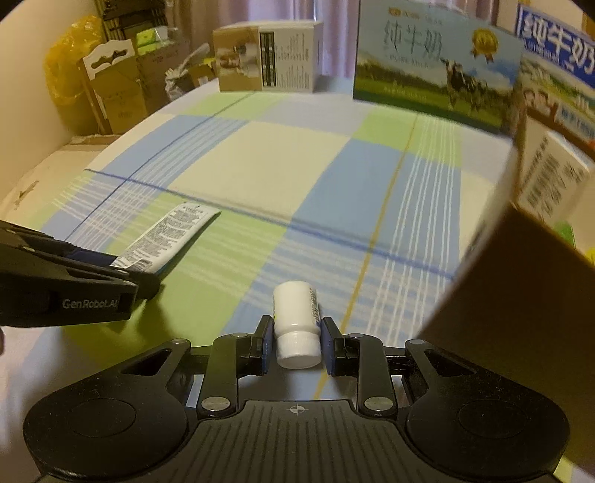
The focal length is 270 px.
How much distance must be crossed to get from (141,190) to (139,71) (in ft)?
2.95

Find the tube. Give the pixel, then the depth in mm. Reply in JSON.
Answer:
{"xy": [171, 230], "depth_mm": 215}

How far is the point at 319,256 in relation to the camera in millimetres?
205

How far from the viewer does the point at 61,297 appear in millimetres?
77

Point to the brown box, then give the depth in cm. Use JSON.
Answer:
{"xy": [521, 297], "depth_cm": 8.0}

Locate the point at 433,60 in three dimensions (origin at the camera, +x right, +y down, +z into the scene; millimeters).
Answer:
(213, -308, 315)

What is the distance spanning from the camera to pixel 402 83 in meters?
0.36

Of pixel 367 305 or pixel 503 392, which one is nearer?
pixel 503 392

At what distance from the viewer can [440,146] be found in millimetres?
322

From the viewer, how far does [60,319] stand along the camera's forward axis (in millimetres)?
78

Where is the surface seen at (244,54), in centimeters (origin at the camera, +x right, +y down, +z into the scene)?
(-9.2, -35.5, 38.8)

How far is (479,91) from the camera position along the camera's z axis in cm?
32.4

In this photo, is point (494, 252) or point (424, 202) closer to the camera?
point (494, 252)

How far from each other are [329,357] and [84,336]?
0.594 feet

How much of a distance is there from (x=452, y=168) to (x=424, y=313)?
0.21 m

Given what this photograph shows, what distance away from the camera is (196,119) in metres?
0.38

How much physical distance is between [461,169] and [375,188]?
0.14 metres

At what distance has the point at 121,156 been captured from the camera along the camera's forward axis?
31.8 cm

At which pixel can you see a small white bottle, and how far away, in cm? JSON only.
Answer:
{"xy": [295, 316], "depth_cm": 13.3}
